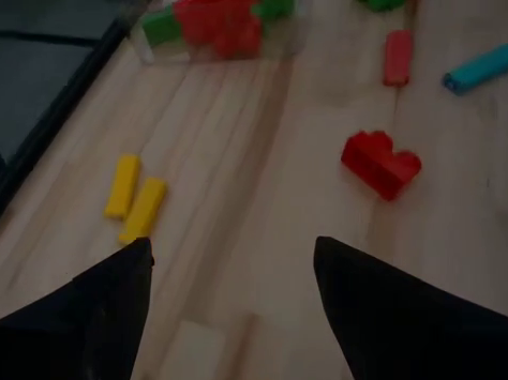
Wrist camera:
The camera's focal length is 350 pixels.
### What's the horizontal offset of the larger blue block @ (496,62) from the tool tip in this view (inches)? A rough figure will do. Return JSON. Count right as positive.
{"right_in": 11}

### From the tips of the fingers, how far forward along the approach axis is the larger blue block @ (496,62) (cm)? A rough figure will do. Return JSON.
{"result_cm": 29}

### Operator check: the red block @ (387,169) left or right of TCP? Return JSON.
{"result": "right"}

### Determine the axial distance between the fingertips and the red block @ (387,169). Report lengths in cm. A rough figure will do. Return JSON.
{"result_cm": 19}

